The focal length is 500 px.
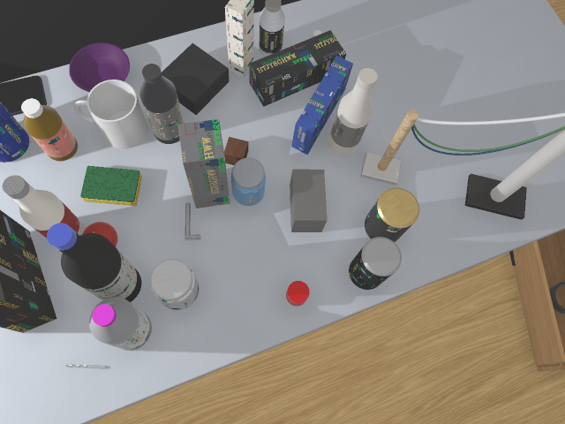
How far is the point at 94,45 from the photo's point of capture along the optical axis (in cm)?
102.0

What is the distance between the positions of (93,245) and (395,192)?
1.623ft

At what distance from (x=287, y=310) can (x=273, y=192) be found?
229mm

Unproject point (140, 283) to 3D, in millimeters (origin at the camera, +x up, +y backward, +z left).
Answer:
(-128, -885, 251)

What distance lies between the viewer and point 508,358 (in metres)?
1.70

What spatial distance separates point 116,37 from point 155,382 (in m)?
0.93

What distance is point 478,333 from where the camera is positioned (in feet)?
5.64

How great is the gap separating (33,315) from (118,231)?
0.20 m

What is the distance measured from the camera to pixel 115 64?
3.402 feet

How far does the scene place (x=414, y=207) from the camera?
2.806 ft

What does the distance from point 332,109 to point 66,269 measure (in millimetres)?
590

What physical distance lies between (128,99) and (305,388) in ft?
3.60

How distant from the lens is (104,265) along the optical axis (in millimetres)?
698

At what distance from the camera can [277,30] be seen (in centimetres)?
99.5

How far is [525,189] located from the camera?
3.236 ft

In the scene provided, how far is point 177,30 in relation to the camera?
1.39 m

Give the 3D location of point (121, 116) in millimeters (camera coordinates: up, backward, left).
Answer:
(192, -999, 322)

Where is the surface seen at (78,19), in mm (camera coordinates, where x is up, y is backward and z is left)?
(474, -1231, 504)
